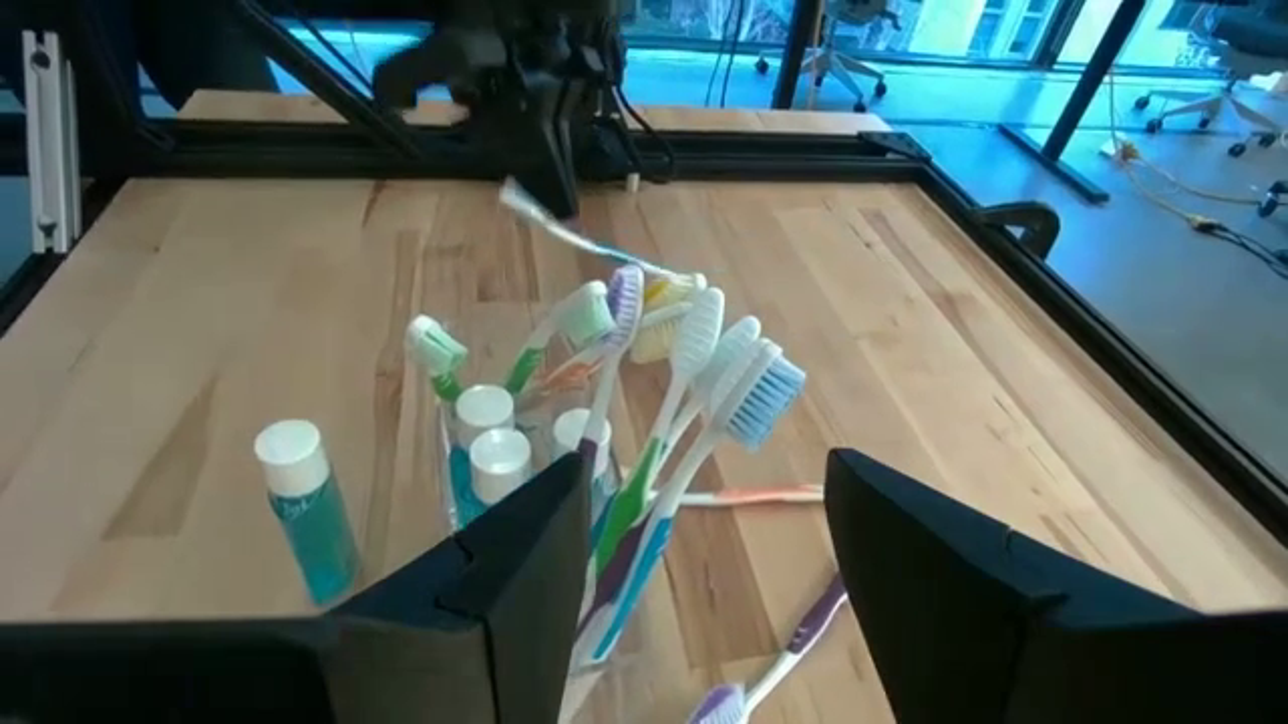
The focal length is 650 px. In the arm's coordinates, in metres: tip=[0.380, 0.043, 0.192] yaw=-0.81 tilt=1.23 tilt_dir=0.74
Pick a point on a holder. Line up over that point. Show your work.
Holder: at (528, 441)
Going straight down, the gripper lands: below the image
Gap right in the image ≈ -0.054 m
Gap up in the image ≈ 0.100 m
Image right, in the arm's axes = (cos(yaw), sin(yaw)) = (cos(-0.81), sin(-0.81)) = (0.689, -0.724)
Image up, in the arm's axes = (-sin(yaw), cos(yaw)) = (0.724, 0.689)
Move = gap right · image right + gap up · image up = -0.054 · (0.689, -0.724) + 0.100 · (0.724, 0.689) = (0.035, 0.108) m
New position = tip + move = (0.380, 0.043) + (0.035, 0.108) = (0.415, 0.151) m
Distance to move = √(0.035² + 0.108²) = 0.114 m
Lined up before the move (within 0.02 m)? 0.114 ≥ 0.02, so no
